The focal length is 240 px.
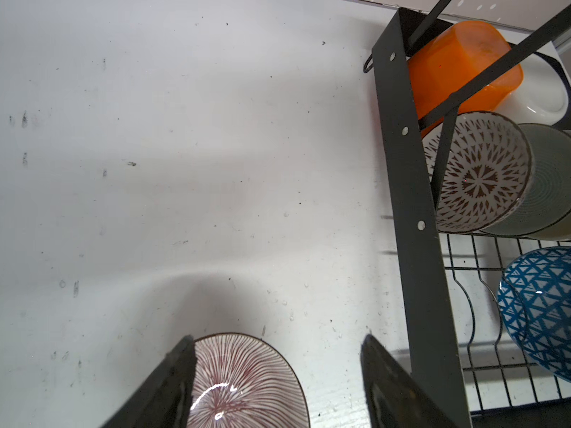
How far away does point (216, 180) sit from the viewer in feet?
0.803

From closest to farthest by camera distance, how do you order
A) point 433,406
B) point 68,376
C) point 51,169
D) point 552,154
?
1. point 433,406
2. point 68,376
3. point 51,169
4. point 552,154

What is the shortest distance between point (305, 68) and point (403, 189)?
0.195m

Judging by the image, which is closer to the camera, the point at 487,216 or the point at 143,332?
the point at 143,332

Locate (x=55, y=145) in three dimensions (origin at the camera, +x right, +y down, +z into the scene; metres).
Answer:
(-0.211, -0.059, 0.211)

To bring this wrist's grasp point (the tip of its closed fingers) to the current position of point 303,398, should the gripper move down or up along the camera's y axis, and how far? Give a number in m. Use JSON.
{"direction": "down", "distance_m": 0.066}

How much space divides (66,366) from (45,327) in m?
0.032

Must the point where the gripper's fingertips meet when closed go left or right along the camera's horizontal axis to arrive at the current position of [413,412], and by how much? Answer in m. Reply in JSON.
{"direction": "right", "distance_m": 0.036}

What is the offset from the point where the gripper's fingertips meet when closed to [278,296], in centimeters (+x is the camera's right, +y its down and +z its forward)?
(-0.2, 2.5, 13.8)

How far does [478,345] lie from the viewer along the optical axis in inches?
10.96

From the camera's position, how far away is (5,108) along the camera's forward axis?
0.680 feet

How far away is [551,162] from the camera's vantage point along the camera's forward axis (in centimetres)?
23.3

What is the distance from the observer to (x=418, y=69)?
0.906ft

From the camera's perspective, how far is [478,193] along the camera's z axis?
260mm

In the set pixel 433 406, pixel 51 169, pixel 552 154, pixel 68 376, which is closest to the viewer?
pixel 433 406

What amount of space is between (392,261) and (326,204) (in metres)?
0.097

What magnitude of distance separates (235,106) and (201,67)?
0.192ft

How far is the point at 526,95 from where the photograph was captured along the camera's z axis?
0.297 meters

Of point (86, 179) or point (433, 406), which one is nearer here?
point (433, 406)

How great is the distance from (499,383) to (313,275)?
0.762ft

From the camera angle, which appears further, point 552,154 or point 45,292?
point 552,154

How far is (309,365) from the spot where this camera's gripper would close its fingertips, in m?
0.156

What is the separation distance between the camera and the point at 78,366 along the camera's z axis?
0.179 meters

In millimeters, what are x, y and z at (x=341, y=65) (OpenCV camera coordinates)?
(77, -194, 335)

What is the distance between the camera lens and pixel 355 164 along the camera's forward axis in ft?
0.976

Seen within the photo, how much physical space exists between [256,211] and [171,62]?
186 millimetres

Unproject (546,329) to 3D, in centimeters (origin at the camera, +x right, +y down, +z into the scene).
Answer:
(27.1, 11.2, 26.3)
